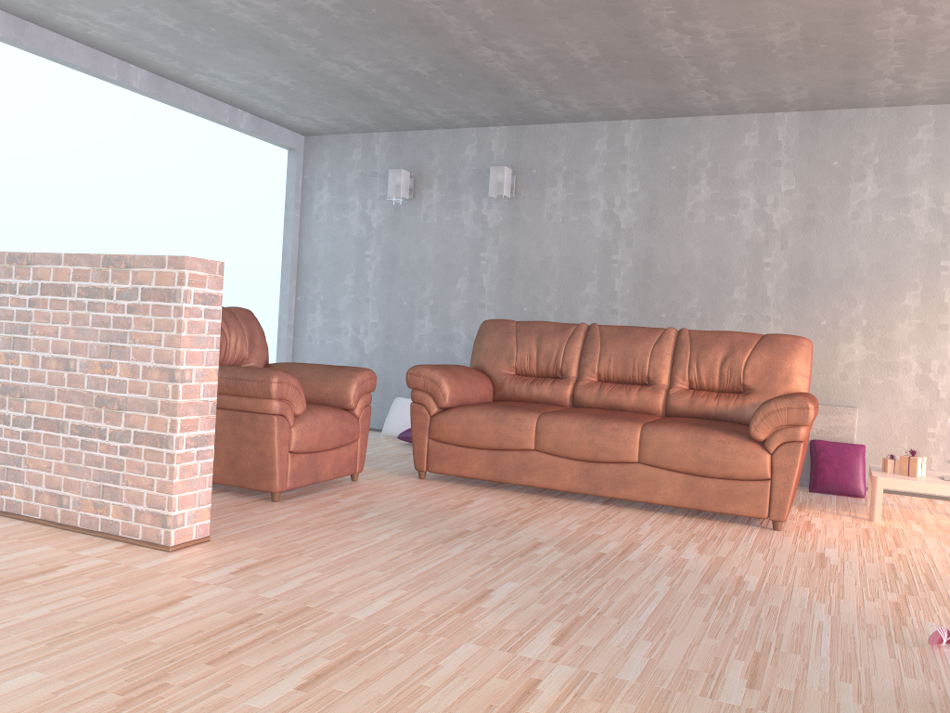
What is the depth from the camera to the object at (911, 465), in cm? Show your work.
Opposite edges: (897, 463), (926, 463)
True size across the view: about 15.4 cm
Size in pixels = 926 - 897 = 29 px
Focal length: about 820 px
Distance from the camera = focal length * true size / size in pixels = 820 * 15.4 / 29 = 435.4 cm
